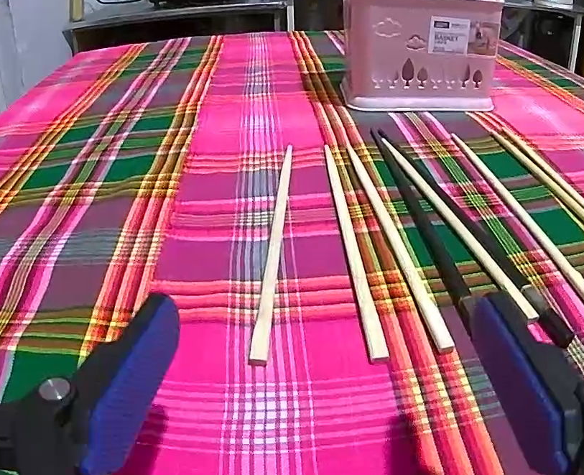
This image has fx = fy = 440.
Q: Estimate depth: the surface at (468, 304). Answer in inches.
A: Depth: 7.5 in.
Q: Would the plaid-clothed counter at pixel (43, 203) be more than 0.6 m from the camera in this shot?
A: nope
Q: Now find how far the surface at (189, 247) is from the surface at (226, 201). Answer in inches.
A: Roughly 1.9 in in a straight line.
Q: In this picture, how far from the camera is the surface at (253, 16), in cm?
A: I'd say 125.1 cm.
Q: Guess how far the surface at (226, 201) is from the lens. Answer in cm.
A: 27.4 cm from the camera.
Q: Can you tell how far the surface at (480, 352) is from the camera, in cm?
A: Maybe 10.8 cm.
